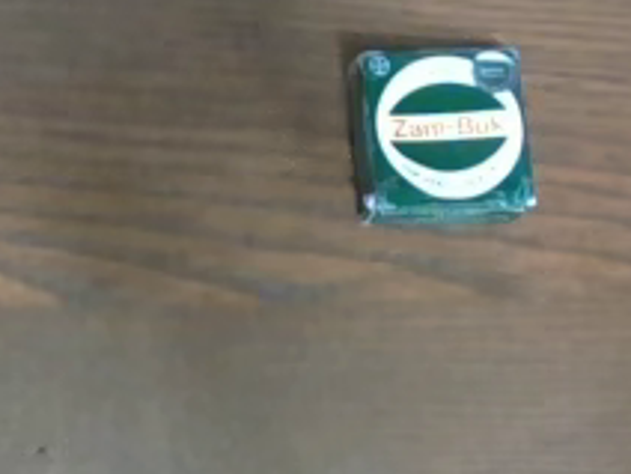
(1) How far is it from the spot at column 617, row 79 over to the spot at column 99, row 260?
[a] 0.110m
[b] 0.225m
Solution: b
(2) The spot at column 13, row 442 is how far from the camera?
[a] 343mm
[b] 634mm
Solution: a
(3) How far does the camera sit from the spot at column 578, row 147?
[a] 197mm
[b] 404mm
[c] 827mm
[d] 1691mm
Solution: b
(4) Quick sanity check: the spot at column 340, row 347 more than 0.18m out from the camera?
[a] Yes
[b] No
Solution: a
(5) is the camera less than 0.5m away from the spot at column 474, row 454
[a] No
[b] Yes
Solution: b
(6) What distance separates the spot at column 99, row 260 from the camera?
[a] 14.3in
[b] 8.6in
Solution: a
